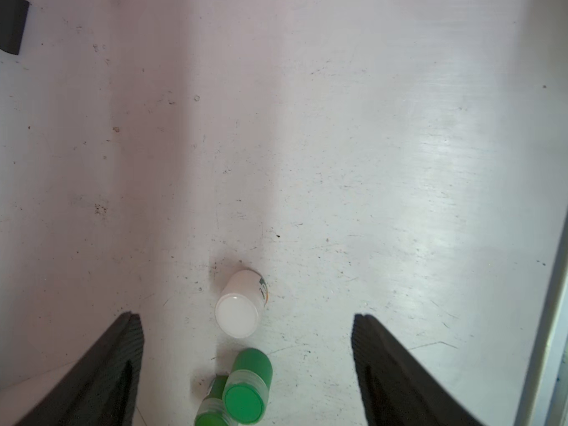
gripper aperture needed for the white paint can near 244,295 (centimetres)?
My estimate is 3.1 centimetres.
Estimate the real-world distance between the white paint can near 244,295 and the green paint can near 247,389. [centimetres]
That's roughly 6.8 centimetres.
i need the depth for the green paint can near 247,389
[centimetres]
It's 20.1 centimetres away.
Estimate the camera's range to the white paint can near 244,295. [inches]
7.5 inches or so.
